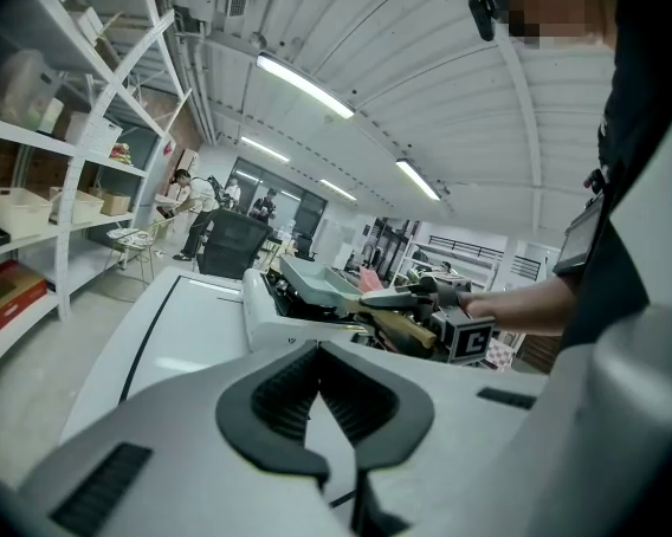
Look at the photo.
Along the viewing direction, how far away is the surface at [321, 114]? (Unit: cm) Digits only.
222.1
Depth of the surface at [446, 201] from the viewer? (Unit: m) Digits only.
3.489
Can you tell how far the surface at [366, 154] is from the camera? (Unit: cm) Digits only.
301.0
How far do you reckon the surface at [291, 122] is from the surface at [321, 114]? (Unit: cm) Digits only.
75.5
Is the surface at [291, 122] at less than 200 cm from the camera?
no
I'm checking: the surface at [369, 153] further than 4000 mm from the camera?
no
